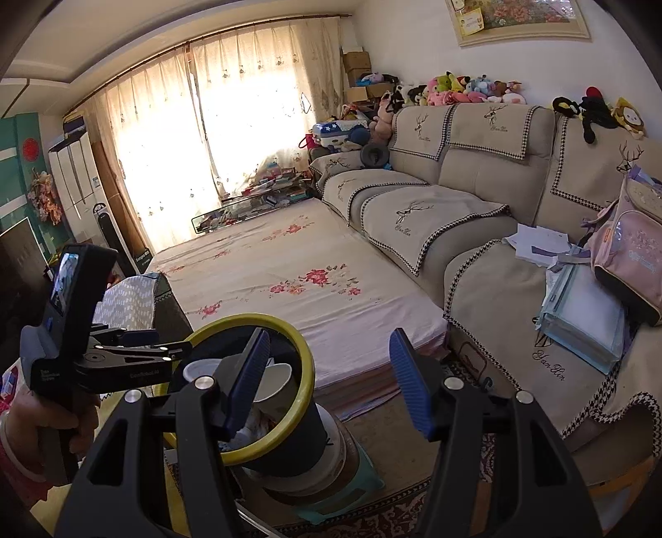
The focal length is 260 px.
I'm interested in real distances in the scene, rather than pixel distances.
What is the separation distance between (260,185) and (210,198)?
1.918 feet

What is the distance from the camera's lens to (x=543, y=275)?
1.707 ft

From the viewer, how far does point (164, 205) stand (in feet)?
7.694

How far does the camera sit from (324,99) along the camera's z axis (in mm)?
2350

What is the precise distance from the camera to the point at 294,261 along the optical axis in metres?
1.476

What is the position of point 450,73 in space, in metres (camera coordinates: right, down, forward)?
(0.848, -1.373, 1.218)

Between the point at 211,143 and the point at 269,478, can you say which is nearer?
the point at 269,478

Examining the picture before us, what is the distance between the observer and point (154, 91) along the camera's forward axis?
169.8cm

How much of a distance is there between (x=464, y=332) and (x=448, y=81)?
1.662m

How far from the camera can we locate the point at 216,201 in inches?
100.21

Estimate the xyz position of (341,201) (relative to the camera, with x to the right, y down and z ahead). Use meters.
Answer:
(0.089, -0.456, 1.643)

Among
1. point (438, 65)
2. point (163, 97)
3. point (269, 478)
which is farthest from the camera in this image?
point (163, 97)

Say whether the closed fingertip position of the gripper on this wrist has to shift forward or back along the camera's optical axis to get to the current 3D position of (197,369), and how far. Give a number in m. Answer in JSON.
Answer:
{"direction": "forward", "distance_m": 0.172}

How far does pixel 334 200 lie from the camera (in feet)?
5.813

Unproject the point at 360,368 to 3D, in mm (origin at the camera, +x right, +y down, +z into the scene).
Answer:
(104, 319, 789)

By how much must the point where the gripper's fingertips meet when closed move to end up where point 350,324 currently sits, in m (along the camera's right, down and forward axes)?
(0.083, 0.171, 0.838)

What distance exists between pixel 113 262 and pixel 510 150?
4.578 feet

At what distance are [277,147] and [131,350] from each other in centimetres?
275.8

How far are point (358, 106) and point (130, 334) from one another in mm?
2730

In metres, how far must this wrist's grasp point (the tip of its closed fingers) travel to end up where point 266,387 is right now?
0.238

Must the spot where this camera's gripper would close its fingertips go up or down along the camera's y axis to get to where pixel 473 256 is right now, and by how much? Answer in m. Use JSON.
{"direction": "up", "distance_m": 0.082}

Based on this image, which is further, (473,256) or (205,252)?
(205,252)

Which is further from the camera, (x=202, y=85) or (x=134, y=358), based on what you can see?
(x=202, y=85)

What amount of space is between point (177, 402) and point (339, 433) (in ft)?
1.531

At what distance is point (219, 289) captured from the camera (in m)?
1.373

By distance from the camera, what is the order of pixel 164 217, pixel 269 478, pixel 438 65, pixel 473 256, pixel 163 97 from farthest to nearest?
pixel 164 217 → pixel 163 97 → pixel 438 65 → pixel 473 256 → pixel 269 478

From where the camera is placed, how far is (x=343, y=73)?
2233 mm
